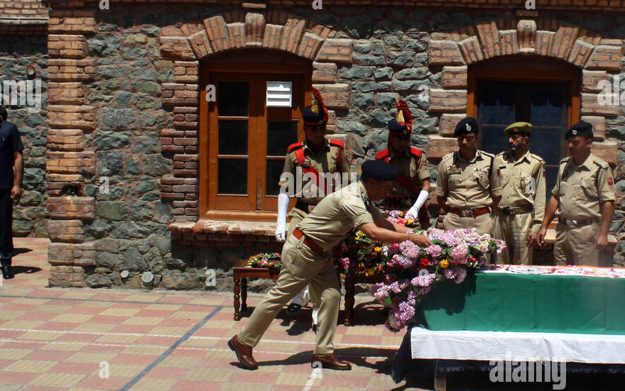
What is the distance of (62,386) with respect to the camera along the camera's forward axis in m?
5.94

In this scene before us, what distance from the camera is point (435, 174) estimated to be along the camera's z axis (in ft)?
29.4

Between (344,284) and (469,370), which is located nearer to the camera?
(469,370)

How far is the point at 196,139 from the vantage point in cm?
915

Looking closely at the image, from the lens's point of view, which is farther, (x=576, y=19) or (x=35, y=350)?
(x=576, y=19)

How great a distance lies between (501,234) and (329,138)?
2.25 m

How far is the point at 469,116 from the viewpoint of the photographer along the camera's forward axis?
8799 mm

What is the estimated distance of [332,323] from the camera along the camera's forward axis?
6365 millimetres

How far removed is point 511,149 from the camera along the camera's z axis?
7.75m

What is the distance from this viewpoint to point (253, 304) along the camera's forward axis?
8.67 meters

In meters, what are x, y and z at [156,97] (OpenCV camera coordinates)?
(-1.83, -1.15, 9.19)

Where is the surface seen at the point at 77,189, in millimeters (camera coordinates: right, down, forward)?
(-2794, -75, 9277)

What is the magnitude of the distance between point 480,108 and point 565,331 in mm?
3920

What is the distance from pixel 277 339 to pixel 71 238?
10.7 ft

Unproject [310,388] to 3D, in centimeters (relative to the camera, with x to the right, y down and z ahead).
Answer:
(-2, 149, 598)

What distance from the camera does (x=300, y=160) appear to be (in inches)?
302

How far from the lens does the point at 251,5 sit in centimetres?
895

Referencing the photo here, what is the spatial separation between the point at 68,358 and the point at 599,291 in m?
4.39

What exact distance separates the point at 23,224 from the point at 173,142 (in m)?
5.22

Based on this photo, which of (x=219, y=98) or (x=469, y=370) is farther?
(x=219, y=98)

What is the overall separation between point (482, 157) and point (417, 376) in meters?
2.49
